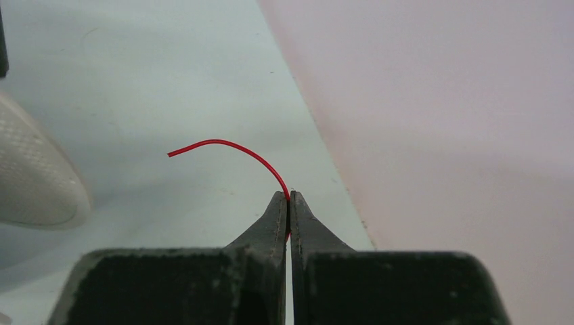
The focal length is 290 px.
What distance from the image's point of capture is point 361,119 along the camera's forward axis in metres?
0.584

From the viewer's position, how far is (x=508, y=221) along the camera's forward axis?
1.508 ft

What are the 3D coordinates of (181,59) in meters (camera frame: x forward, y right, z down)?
(0.442, -0.165, -0.159)

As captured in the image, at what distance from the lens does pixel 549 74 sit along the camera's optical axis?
0.403m

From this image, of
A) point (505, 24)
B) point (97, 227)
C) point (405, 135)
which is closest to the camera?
point (97, 227)

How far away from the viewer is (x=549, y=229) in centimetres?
43.0

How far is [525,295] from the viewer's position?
1.512ft

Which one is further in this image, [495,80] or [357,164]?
[357,164]

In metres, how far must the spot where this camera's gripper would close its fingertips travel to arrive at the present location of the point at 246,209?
0.269

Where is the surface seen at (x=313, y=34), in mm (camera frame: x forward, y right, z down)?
(620, 52, -277)

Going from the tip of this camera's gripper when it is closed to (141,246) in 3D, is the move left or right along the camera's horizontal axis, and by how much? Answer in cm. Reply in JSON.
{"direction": "left", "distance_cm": 15.1}

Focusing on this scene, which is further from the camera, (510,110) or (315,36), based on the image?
(315,36)

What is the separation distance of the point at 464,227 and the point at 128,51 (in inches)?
23.18

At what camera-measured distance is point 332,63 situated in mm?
604

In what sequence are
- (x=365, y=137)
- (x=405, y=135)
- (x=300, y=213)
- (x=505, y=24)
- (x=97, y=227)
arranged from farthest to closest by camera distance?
1. (x=365, y=137)
2. (x=405, y=135)
3. (x=505, y=24)
4. (x=97, y=227)
5. (x=300, y=213)

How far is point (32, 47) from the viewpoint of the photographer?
0.305 metres

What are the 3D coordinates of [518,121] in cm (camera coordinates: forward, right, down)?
(43.2, 34.4, -6.3)

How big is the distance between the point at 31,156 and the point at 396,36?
543 mm

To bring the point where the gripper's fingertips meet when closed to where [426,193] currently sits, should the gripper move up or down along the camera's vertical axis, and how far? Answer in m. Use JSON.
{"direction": "down", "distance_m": 0.038}

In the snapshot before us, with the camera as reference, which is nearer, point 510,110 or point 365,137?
point 510,110

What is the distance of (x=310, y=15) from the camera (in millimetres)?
618

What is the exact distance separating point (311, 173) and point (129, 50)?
344 mm

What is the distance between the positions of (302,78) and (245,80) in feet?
0.563

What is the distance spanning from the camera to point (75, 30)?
34.6 centimetres

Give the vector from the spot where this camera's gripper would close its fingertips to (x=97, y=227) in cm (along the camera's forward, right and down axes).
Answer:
(12.8, -18.4, 4.4)

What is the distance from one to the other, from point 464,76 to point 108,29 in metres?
0.527

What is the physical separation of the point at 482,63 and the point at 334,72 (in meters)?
0.261
